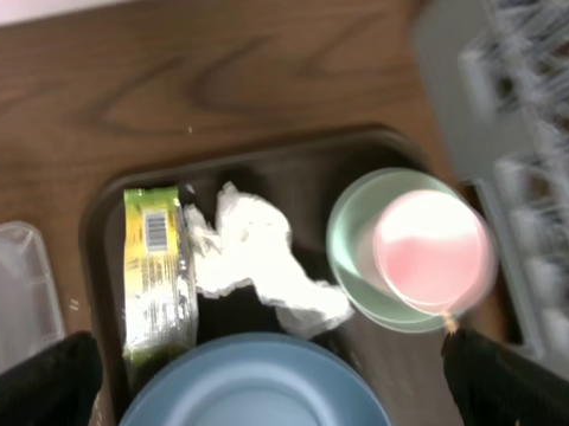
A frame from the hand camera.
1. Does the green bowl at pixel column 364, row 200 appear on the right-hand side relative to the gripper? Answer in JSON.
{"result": true}
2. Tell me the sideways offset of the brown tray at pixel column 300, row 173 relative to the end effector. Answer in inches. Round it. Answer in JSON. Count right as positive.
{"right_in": 1}
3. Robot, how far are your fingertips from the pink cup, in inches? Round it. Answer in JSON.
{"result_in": 7}
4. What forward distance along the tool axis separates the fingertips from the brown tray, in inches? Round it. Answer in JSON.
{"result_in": 10}
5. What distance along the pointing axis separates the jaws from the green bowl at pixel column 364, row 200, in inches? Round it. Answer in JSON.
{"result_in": 8}
